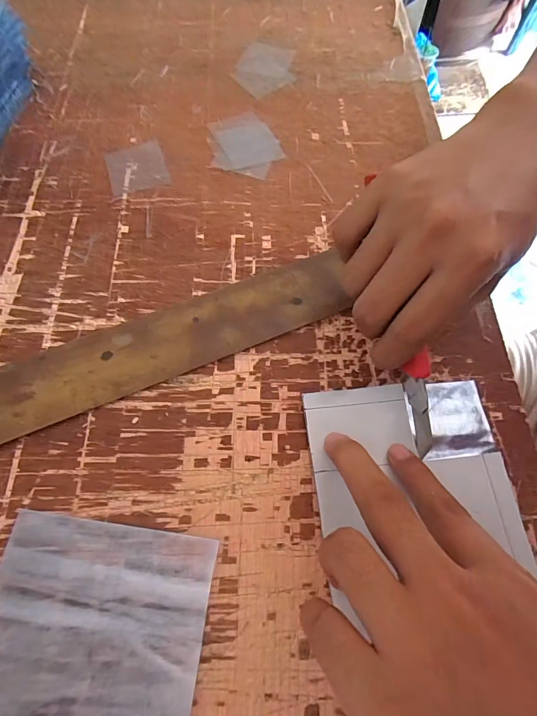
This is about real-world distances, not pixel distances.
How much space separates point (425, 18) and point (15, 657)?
2.364 m

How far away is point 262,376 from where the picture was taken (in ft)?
0.762

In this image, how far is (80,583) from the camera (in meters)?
0.185

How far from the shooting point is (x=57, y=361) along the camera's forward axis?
0.231 meters

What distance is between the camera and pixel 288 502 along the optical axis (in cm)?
20.4

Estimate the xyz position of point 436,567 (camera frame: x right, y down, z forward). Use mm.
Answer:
(59, 74, 131)

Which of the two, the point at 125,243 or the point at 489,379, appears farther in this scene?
the point at 125,243

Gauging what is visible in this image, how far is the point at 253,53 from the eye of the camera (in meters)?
0.359

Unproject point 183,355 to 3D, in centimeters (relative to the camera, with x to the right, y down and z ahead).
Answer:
(-5.3, -0.2, 23.4)

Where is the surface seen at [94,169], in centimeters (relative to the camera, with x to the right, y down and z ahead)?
(-14.1, -15.2, 30.0)

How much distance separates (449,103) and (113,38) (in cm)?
185.6

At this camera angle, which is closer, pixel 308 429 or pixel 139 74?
pixel 308 429

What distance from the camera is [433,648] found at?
0.110 metres

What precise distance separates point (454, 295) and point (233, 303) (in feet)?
0.438

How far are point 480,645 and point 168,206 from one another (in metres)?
0.301

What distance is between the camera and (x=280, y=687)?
0.568 ft

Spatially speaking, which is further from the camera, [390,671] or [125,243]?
[125,243]

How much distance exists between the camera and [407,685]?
0.106 metres

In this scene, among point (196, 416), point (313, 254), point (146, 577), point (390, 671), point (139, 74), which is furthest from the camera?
point (139, 74)

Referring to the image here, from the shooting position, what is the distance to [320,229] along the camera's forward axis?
10.94 inches

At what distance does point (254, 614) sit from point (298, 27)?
1.652 ft

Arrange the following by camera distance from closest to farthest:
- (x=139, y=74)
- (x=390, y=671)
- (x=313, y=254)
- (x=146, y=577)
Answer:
(x=390, y=671), (x=146, y=577), (x=313, y=254), (x=139, y=74)

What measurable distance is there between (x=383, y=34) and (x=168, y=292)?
36.0cm
